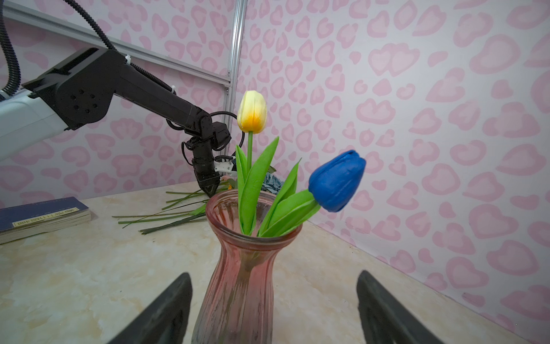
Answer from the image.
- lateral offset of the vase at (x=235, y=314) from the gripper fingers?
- Maybe 3.6 centimetres left.
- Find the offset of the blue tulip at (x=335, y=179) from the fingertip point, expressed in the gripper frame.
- Looks like 4.4 centimetres right, 2.4 centimetres up and 5.5 centimetres forward.
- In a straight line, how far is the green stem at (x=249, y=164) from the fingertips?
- Around 13.7 centimetres to the green stem at (x=249, y=164).
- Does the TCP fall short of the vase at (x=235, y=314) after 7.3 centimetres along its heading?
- No.
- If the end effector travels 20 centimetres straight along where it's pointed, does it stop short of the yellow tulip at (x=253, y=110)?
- No.
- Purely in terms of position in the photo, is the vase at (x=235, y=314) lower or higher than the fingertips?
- The vase at (x=235, y=314) is lower in the photo.
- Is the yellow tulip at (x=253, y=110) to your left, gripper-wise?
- Yes.
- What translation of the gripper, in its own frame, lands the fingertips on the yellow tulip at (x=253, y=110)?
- In the end effector's own frame, reaching the yellow tulip at (x=253, y=110) takes a move of 1.9 centimetres left, 5.0 centimetres up and 15.3 centimetres forward.
